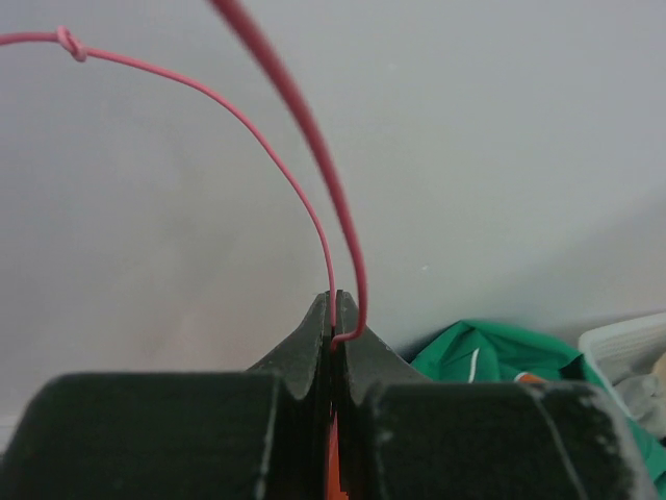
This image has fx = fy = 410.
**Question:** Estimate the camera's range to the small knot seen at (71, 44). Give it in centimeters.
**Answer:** 13.8

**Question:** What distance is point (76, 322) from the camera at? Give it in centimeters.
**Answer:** 26.1

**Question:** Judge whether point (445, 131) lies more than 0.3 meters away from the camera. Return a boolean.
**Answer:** false

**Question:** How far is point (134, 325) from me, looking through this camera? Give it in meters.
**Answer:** 0.280

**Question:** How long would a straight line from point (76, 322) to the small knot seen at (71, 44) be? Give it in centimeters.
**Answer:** 18.7

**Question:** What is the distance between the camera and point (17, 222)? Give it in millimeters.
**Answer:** 191

